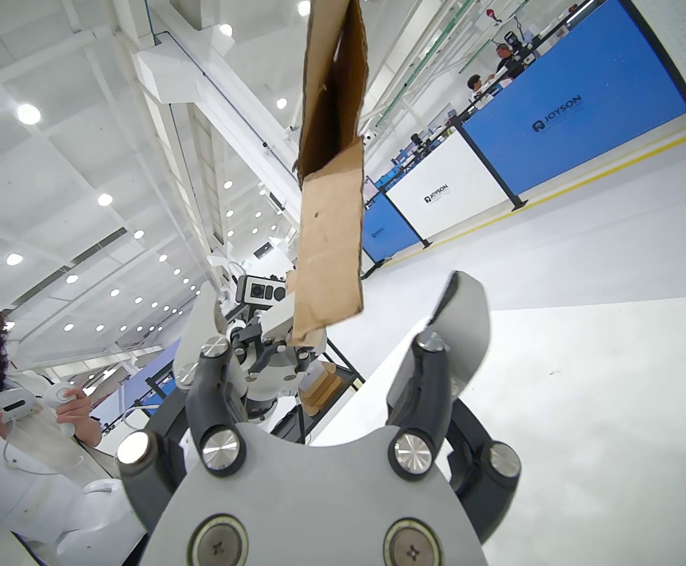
extra camera distance point (138, 132) compared to point (127, 74): 0.61 metres
Euclidean point (138, 132)–point (127, 74): 0.75 metres
depth reading for point (113, 304): 5.03 metres
more remote of point (375, 204) and point (60, 89): point (375, 204)
farther from lens, point (112, 79) or point (498, 256): point (112, 79)
direct distance point (112, 79)–point (375, 204): 3.60 metres
